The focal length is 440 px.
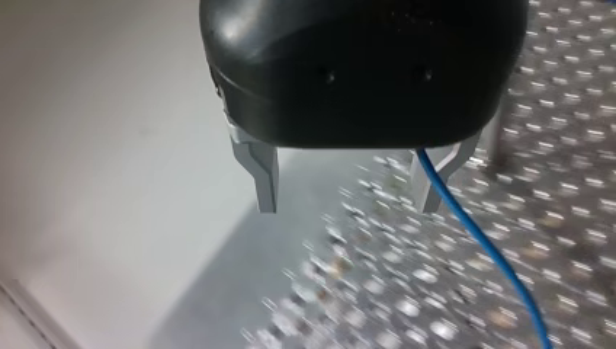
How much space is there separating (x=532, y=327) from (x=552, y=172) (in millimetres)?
89

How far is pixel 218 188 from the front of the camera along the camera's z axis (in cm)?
29.8

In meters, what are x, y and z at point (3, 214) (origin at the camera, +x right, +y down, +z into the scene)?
(-0.234, 0.020, 0.334)

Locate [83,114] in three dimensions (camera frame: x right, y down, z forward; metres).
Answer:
(-0.191, -0.062, 0.369)

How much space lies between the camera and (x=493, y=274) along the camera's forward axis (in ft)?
0.748

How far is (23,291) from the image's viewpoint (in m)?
0.294

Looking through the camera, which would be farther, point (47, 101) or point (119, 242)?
point (47, 101)

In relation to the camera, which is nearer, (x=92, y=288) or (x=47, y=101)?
(x=92, y=288)

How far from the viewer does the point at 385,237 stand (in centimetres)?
25.2

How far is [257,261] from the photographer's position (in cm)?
26.4

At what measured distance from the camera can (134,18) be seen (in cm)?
41.9

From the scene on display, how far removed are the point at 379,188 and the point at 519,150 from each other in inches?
3.29

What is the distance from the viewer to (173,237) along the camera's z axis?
0.287m

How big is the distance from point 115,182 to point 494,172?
25.8cm

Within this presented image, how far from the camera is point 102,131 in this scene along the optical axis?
1.158 ft

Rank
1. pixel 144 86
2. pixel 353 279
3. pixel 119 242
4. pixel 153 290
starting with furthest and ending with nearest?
pixel 144 86
pixel 119 242
pixel 153 290
pixel 353 279

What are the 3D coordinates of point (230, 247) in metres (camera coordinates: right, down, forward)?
(-0.051, 0.037, 0.273)

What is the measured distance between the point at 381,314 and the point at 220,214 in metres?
0.122

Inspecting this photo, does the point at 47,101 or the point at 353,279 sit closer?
the point at 353,279

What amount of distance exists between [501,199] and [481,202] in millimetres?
11

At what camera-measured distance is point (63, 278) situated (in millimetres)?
292

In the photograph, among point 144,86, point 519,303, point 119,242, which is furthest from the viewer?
point 144,86

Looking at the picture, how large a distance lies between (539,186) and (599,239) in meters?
0.039
